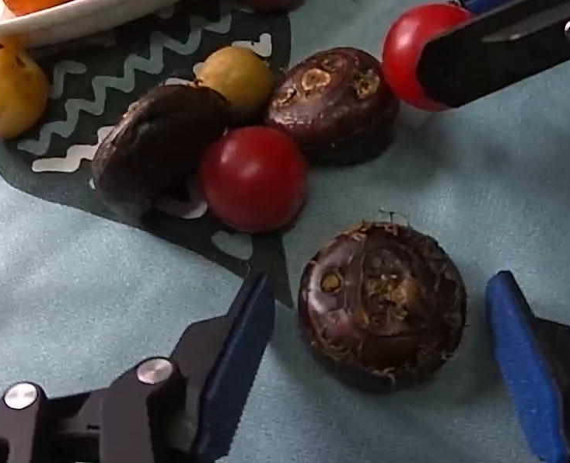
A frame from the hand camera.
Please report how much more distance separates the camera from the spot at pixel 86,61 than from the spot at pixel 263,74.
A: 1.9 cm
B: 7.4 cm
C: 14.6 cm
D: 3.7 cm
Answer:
D
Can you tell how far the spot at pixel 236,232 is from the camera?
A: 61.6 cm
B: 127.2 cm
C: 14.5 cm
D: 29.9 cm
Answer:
C
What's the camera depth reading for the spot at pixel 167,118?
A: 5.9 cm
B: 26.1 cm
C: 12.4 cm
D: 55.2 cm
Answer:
C
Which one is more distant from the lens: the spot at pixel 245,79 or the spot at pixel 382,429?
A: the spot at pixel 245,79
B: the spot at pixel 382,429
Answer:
A
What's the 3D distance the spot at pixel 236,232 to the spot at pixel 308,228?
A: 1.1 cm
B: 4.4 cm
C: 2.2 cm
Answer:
C
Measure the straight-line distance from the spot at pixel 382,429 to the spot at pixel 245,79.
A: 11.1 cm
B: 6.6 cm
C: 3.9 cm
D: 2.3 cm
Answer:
A
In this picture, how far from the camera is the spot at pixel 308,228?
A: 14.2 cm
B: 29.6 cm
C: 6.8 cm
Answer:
A
